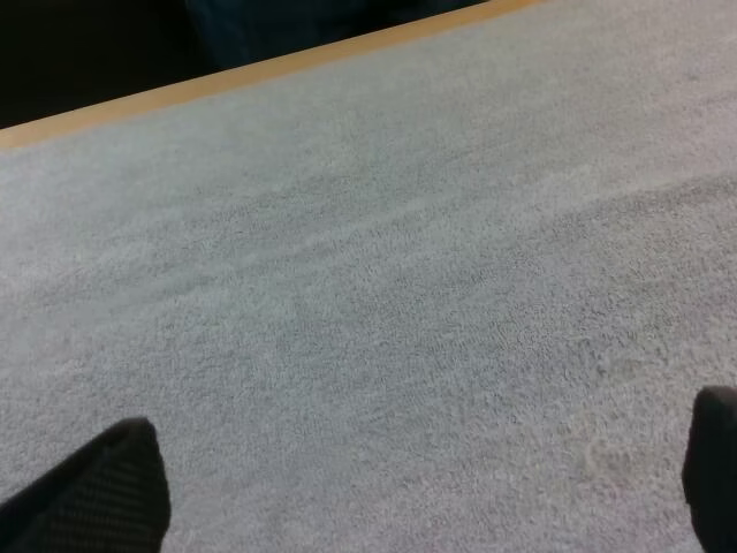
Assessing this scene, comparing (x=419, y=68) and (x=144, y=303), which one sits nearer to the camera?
(x=144, y=303)

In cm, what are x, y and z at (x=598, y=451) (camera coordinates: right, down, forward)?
(10.5, 7.9, 34.5)

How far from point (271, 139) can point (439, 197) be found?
0.166 m

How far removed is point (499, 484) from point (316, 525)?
8.9 cm

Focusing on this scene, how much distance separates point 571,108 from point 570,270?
0.636 ft

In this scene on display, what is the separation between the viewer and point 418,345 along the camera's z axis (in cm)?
40.6

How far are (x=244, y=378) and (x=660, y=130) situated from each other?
14.26 inches

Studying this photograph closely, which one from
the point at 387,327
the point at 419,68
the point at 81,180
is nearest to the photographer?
the point at 387,327

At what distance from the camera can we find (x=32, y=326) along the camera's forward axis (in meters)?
0.453

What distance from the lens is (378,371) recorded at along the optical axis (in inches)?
15.57

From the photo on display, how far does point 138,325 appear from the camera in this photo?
44.3cm

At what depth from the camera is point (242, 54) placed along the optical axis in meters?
0.727

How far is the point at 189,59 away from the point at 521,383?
0.543 m

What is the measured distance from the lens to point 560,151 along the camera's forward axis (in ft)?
1.744

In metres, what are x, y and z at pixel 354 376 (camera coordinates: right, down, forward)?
(-0.016, 0.049, 0.395)

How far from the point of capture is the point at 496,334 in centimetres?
40.6

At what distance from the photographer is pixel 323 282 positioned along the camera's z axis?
17.85 inches

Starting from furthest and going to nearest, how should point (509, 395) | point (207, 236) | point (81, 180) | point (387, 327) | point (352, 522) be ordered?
point (81, 180) > point (207, 236) > point (387, 327) > point (509, 395) > point (352, 522)

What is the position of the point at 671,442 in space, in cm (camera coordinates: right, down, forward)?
(14.0, 7.5, 34.3)

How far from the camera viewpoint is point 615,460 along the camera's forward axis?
34.0 cm

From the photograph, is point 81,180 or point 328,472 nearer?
point 328,472

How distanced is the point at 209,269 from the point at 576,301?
0.789 feet

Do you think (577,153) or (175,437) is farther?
(577,153)
